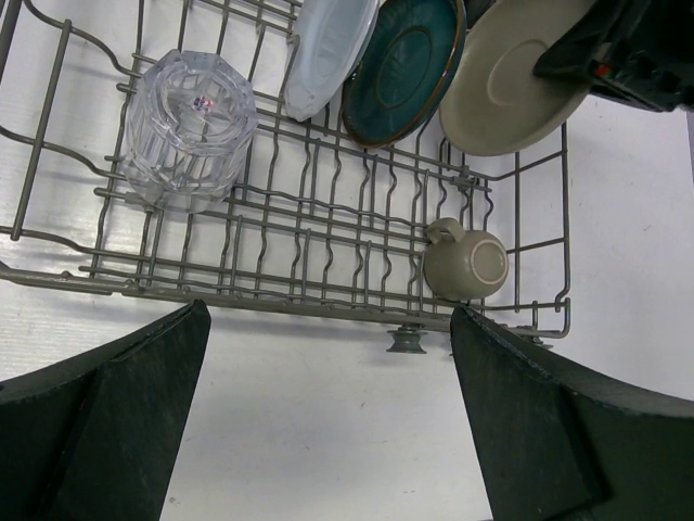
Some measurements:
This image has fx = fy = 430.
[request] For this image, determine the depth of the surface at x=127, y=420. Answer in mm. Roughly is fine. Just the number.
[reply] 96
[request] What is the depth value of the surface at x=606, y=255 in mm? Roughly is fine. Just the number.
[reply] 531
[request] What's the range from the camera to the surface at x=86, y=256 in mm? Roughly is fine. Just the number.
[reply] 297
